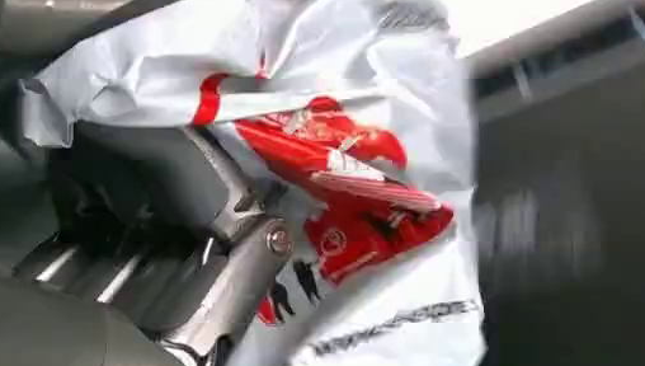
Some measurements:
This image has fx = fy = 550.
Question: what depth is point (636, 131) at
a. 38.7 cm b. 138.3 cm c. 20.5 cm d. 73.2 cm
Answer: c.

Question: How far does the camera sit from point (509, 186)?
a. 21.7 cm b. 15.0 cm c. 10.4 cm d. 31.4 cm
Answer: a.

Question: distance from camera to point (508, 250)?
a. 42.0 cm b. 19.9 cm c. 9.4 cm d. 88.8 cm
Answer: b.

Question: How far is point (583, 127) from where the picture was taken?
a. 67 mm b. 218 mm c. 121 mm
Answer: b.

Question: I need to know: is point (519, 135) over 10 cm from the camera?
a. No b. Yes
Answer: b.

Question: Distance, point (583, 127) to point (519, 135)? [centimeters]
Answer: 2.3 cm.

